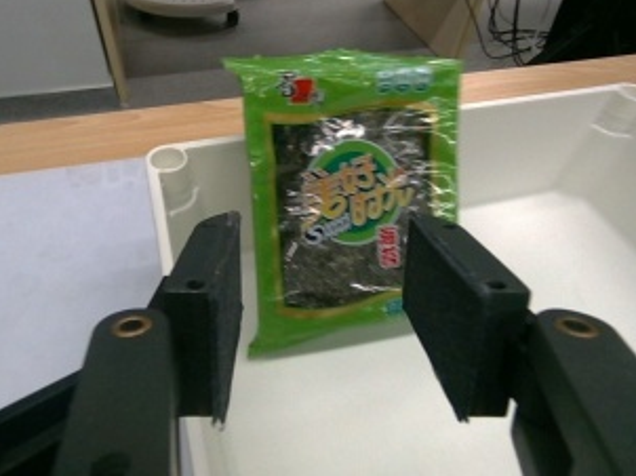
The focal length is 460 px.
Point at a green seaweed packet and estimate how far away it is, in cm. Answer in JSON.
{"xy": [350, 192], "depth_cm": 22.0}
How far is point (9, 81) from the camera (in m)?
1.252
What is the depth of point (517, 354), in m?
0.073
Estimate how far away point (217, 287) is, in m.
0.079
